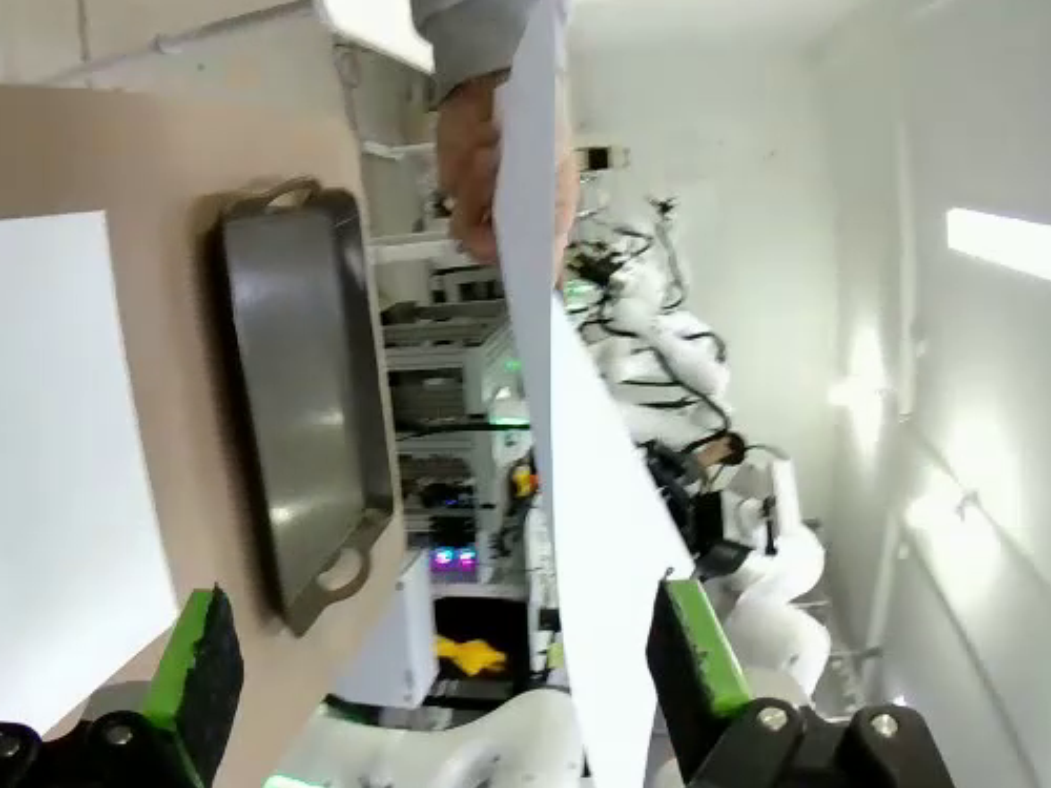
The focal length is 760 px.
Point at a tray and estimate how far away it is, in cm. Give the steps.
Pixel: (291, 242)
Edge pixels: (282, 185), (336, 602)
Size in pixels = sqrt((336 - 282)^2 + (602 - 185)^2) = 420 px
Real size ≈ 41.2 cm
Depth = focal length * real size / size in pixels = 760 * 41.2 / 420 = 74.6 cm
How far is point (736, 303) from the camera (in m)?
5.24
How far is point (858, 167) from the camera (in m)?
4.16
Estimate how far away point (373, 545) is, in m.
0.83
